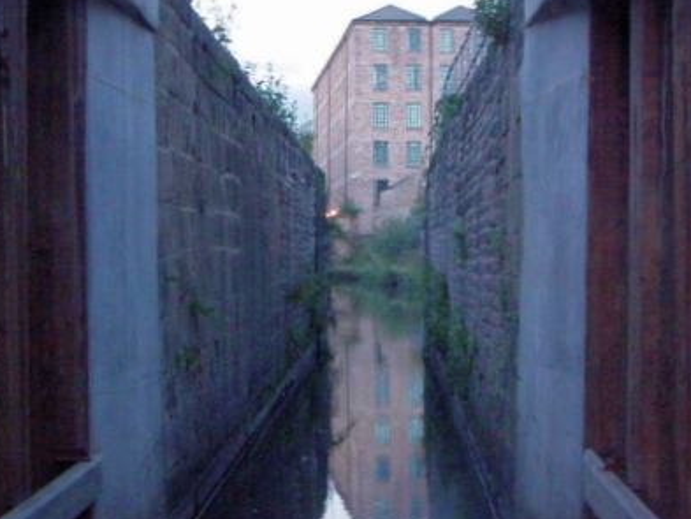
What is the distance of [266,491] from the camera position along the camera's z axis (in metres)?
9.82

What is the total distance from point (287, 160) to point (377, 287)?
3123 centimetres

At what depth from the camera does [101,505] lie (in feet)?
20.3

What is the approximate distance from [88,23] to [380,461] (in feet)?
19.8

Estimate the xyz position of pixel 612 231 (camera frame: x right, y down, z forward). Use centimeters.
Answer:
(129, -14, 583)

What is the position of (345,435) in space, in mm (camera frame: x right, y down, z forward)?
(1, 1835, 12686)

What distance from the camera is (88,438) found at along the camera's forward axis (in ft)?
19.6

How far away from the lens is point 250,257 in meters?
12.6

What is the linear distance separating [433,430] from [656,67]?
8.36 m

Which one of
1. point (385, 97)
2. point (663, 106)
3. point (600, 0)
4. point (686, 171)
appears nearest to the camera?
point (686, 171)

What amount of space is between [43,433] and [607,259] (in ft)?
9.27

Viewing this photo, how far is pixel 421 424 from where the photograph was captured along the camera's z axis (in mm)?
13380

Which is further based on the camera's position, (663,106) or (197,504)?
(197,504)

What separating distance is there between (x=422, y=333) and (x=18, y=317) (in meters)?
20.9

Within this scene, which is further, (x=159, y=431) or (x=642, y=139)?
(x=159, y=431)

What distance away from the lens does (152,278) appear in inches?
285

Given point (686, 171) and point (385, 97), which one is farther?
point (385, 97)

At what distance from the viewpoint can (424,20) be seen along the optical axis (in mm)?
62356

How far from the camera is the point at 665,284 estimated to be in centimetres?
487

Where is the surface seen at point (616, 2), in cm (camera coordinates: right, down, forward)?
(132, -125, 589)

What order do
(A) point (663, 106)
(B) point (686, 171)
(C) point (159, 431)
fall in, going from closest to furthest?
(B) point (686, 171)
(A) point (663, 106)
(C) point (159, 431)

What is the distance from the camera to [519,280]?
24.9 feet

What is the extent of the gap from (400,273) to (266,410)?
117ft
